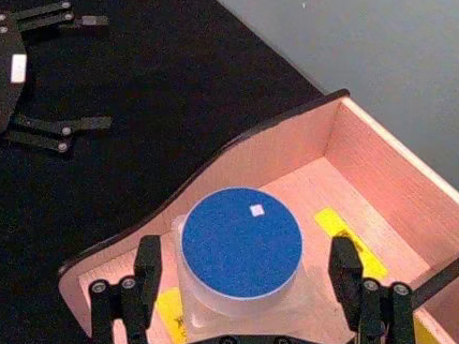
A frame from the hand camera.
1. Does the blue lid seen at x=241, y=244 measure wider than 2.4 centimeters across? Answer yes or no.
yes
